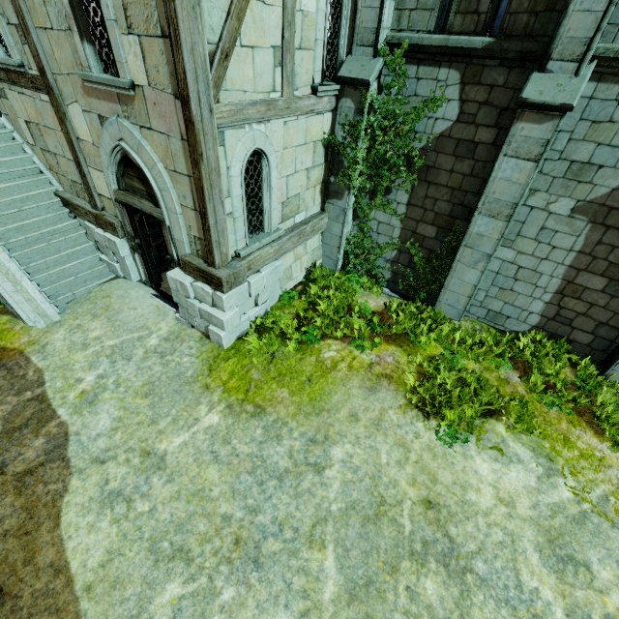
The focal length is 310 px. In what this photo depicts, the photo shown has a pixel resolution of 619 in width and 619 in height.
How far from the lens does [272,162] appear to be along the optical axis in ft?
20.9

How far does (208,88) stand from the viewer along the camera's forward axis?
4.53m

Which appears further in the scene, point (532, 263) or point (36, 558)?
point (532, 263)

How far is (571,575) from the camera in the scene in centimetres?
423

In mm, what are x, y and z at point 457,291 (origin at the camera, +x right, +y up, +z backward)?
(3669, 442, -7648)

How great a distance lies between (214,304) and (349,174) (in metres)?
4.67

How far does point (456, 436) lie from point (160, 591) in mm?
5031

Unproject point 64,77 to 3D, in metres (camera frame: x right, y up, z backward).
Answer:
(-4.76, 4.49, -6.00)

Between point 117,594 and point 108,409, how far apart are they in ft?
9.61

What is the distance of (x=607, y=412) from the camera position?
6.00 meters

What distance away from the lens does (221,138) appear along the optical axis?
203 inches

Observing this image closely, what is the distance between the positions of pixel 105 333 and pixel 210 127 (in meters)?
5.38

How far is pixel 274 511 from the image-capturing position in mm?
4773

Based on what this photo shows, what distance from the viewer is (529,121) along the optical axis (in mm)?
5551

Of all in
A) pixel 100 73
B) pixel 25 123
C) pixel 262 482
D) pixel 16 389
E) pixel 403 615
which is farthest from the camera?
pixel 25 123

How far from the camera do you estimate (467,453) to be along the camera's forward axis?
5.41 metres

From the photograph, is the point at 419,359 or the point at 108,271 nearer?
the point at 419,359

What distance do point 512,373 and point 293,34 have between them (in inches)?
311

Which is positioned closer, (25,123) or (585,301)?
(585,301)

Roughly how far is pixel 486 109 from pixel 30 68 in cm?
949

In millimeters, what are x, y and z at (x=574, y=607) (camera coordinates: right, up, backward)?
(3425, -3864, -4008)

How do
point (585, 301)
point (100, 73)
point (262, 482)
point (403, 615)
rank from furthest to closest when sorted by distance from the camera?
point (585, 301) → point (100, 73) → point (262, 482) → point (403, 615)

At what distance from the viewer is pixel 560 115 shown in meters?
5.30
